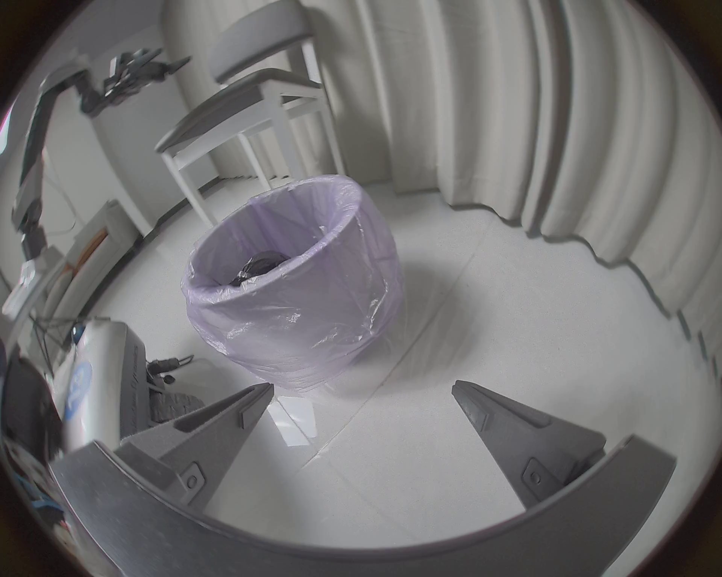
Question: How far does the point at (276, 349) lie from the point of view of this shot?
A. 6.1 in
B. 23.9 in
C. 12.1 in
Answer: A

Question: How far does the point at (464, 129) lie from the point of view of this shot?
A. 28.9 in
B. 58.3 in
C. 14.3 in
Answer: C

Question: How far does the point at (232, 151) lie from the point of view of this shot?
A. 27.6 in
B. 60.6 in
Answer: B

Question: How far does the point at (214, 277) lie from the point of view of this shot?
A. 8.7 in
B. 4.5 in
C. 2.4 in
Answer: A

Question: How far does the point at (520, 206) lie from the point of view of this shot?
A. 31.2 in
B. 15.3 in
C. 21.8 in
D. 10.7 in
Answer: B

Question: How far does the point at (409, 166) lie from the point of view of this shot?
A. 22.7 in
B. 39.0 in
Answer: A

